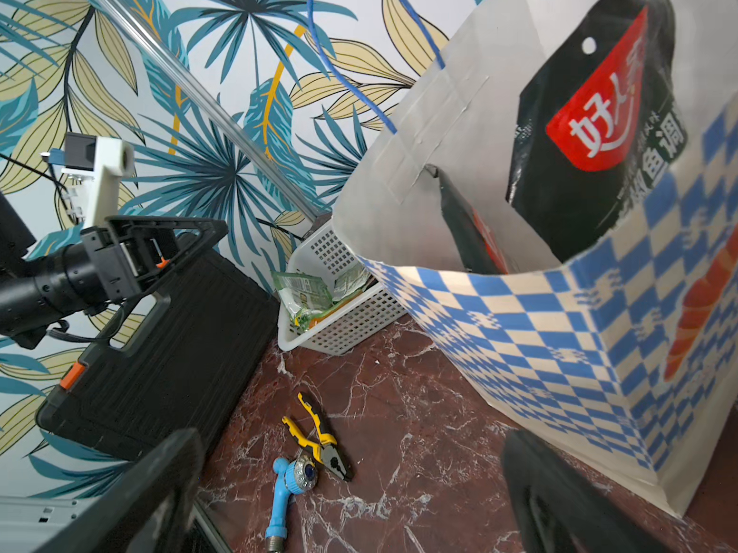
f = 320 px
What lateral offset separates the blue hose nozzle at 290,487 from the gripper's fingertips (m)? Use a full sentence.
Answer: The off-center distance of the blue hose nozzle at 290,487 from the gripper centerline is 0.081 m to the left.
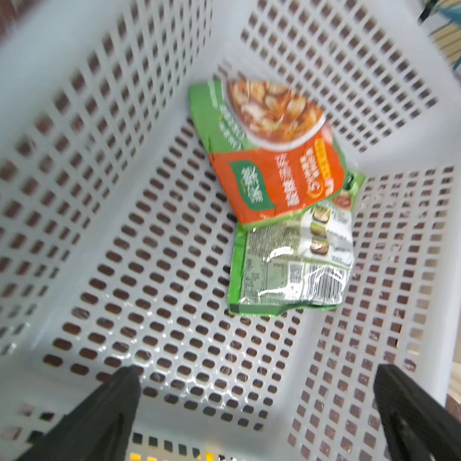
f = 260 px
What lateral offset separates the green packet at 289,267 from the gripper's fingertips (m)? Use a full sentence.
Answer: The off-center distance of the green packet at 289,267 from the gripper centerline is 0.028 m to the right.
